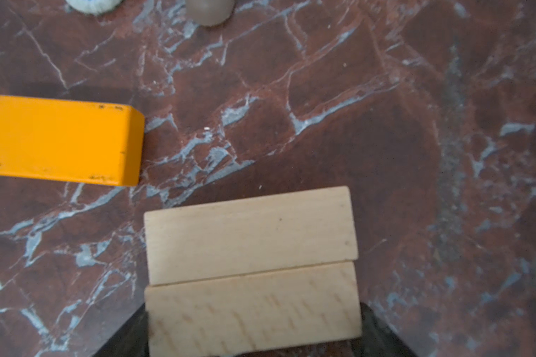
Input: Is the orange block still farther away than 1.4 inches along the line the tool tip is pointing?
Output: no
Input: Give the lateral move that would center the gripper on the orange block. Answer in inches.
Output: left by 2.6
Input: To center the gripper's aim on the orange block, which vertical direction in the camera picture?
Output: up
